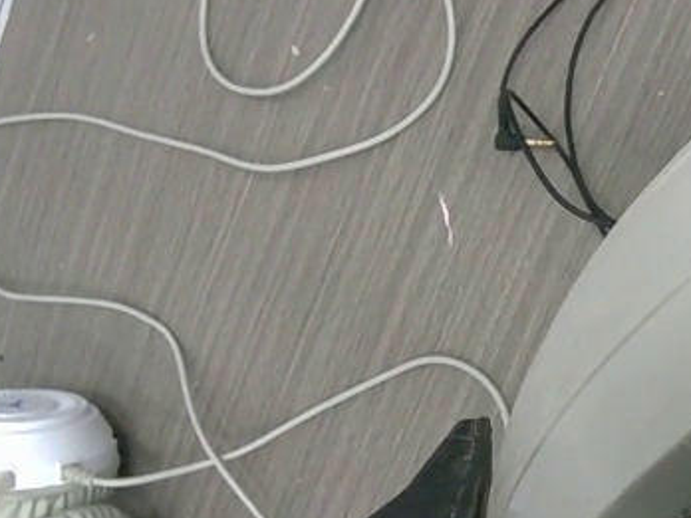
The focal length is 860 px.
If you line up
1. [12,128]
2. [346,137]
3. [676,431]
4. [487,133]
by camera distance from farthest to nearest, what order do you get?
[12,128]
[346,137]
[487,133]
[676,431]

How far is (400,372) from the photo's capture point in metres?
0.417

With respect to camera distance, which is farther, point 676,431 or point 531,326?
point 531,326

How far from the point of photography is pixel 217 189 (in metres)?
0.489

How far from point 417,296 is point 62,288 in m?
0.241

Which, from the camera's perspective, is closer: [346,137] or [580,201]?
[580,201]

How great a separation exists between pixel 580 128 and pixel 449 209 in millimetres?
73

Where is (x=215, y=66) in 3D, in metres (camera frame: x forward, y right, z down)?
(0.492, -0.065, -0.101)

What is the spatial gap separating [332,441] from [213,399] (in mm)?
80

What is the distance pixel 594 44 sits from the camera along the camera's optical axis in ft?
1.215

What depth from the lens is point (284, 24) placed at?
0.467 m

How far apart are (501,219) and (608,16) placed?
0.100m

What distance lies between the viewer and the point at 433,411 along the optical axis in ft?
1.338

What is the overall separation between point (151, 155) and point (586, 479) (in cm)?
46.6

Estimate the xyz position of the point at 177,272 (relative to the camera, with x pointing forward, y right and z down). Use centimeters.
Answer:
(50.3, -8.9, 0.9)

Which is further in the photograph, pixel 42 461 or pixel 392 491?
pixel 42 461

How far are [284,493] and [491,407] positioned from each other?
0.425 ft

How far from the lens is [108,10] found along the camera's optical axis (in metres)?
0.538

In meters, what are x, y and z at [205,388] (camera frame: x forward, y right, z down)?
(0.488, -0.073, 0.071)

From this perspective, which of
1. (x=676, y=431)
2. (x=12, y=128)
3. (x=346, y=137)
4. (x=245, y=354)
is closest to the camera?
(x=676, y=431)

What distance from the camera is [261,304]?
46.9 cm

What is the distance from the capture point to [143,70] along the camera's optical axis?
52.1cm

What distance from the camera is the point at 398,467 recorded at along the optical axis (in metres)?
0.418
